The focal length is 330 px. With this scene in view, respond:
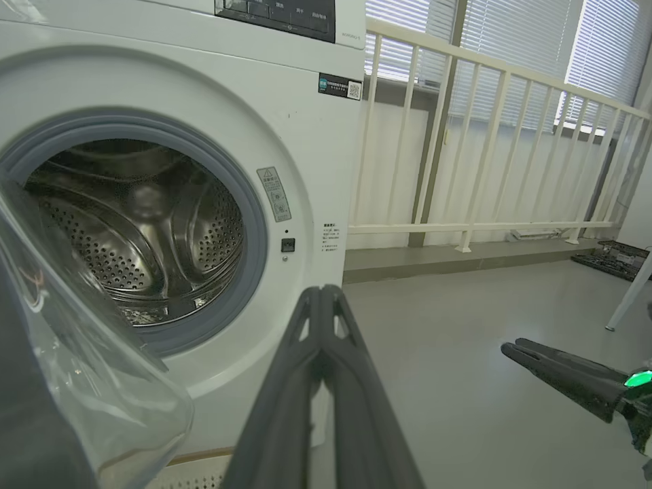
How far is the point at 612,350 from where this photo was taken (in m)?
1.045

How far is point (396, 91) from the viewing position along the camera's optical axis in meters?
1.238

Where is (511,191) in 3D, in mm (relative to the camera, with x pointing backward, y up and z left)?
(-1496, 241, -832)

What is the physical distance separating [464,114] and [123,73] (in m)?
1.260

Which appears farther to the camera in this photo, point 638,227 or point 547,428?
point 638,227

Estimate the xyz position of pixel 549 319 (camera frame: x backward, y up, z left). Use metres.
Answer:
(-1.202, -0.271, -0.806)

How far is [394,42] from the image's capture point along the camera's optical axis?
1.136 m

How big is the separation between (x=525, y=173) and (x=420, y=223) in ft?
1.704

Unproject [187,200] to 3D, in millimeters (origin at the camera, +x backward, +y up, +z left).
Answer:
(-670, 87, 275)

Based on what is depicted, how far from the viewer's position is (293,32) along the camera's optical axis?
385 millimetres

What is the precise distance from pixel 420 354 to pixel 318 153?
73.9 centimetres

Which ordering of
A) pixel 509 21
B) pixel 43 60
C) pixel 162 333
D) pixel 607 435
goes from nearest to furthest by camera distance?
pixel 43 60 → pixel 162 333 → pixel 607 435 → pixel 509 21

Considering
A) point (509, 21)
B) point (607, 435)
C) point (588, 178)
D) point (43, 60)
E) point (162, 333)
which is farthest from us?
point (588, 178)

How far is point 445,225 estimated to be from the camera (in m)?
1.462

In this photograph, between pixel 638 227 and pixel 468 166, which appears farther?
pixel 638 227

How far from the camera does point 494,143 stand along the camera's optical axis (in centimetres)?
134.9

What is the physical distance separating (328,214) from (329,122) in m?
0.125

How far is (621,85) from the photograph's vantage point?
1.541 meters

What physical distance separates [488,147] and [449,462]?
1150 mm

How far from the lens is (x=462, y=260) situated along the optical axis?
1.495 m

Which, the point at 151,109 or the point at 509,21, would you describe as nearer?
the point at 151,109

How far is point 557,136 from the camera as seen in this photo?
4.663 feet

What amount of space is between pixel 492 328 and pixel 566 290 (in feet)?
1.896
